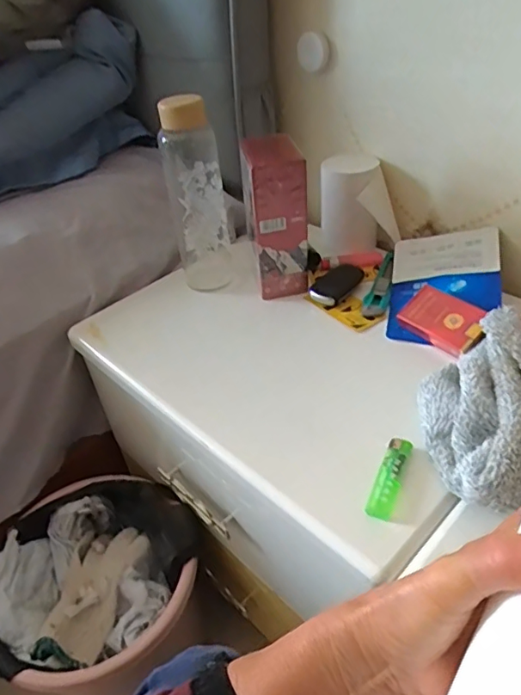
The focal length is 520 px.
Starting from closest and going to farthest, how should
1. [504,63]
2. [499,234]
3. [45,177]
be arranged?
[504,63]
[499,234]
[45,177]

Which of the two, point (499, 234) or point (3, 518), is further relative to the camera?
point (3, 518)

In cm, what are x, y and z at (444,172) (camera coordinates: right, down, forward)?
(23.1, -21.9, 65.1)

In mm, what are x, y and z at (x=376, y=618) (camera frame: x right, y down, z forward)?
(54, 125, 240)

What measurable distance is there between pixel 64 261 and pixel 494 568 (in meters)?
0.601

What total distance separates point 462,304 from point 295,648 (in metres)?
0.420

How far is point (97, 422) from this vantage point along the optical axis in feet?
2.483

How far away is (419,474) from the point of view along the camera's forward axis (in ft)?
1.503

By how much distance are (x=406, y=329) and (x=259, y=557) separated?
303mm

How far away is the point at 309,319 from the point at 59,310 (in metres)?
0.311

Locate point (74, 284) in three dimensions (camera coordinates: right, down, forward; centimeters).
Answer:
(-23.6, -8.0, 65.8)

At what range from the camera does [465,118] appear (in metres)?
0.603

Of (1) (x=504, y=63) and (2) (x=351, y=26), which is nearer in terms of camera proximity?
(1) (x=504, y=63)

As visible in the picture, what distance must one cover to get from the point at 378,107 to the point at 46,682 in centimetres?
77.6

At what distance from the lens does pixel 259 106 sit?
77.2 cm

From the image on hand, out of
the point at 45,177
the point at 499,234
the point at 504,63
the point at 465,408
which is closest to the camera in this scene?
the point at 465,408

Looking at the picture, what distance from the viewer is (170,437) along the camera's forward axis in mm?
809

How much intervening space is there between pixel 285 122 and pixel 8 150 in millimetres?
397

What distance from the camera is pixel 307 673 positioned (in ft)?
0.803

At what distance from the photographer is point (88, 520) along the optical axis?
70.2 cm

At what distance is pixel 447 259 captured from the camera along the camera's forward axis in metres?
0.632

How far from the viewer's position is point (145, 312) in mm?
673
